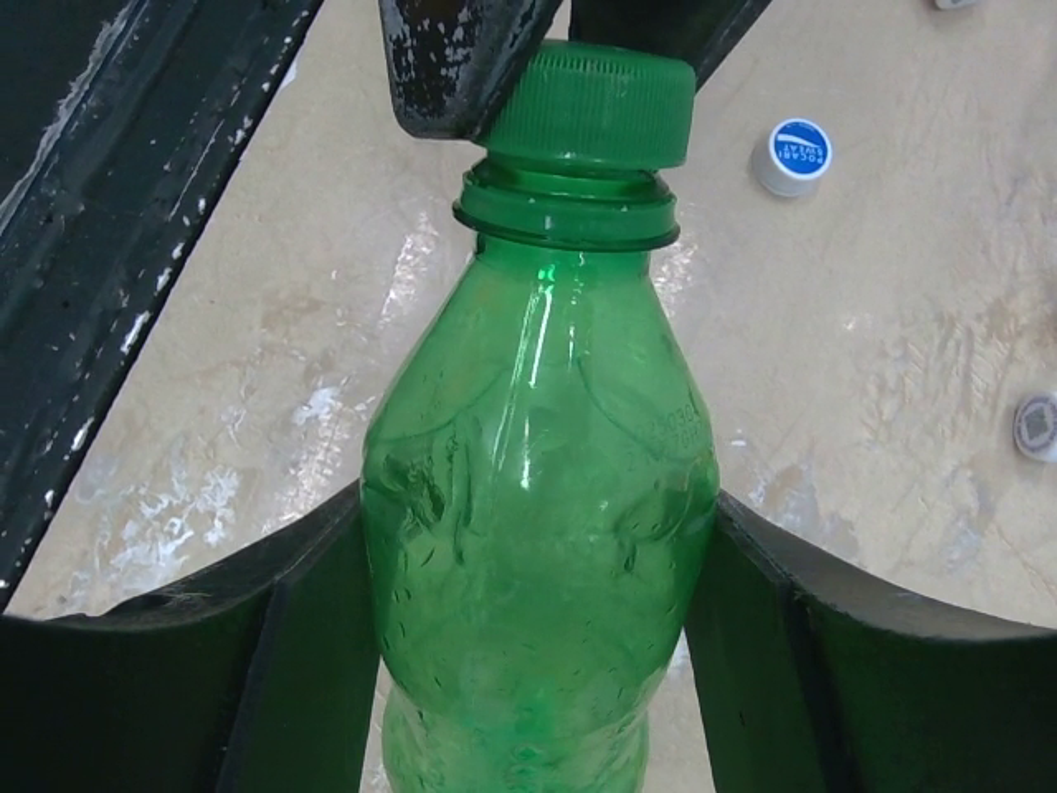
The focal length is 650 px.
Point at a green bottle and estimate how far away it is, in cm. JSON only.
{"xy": [540, 478], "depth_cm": 9.0}
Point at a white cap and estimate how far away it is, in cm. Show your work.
Location: (1033, 433)
Opposite edges: (1035, 395), (1035, 458)
Size in pixels = 458 - 395 = 63 px
Actual size: about 2.7 cm
Depth = focal length * actual size / size in pixels = 650 * 2.7 / 63 = 27.9 cm
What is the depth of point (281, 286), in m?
0.261
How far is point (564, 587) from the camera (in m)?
0.094
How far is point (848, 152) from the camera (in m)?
0.297
